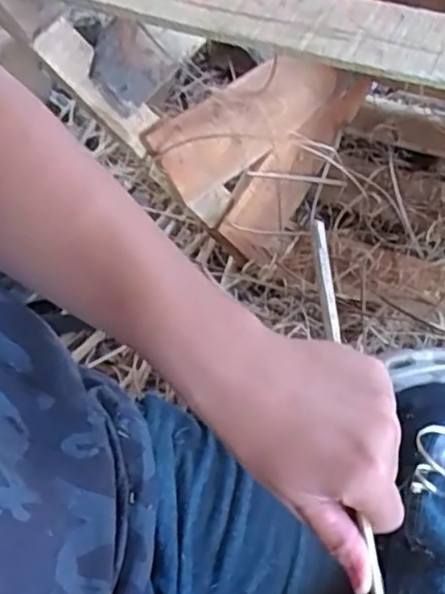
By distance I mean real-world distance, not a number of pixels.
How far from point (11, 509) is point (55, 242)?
5.07 inches

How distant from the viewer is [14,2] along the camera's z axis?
644mm

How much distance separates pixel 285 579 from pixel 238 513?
53 mm

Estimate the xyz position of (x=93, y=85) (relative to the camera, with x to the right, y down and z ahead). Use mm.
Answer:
(-115, -197, 686)

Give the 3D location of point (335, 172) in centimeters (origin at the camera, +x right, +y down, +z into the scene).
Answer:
(14.1, -14.7, 78.8)

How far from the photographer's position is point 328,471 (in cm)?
28.7

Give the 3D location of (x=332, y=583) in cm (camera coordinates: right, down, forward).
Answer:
(7.1, 18.7, 39.6)

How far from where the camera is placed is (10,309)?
0.38 m

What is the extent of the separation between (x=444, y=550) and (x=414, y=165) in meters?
0.56

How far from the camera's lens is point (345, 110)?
861 mm

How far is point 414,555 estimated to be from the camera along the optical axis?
37.5 centimetres

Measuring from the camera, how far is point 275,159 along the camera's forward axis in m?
0.79

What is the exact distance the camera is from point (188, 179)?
727 mm

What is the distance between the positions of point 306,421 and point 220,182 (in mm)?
479

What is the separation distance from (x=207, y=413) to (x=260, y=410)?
2.8cm

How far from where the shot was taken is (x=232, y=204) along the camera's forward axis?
75.5 cm

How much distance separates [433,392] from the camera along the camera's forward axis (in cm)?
43.6

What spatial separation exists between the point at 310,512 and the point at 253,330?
93 mm
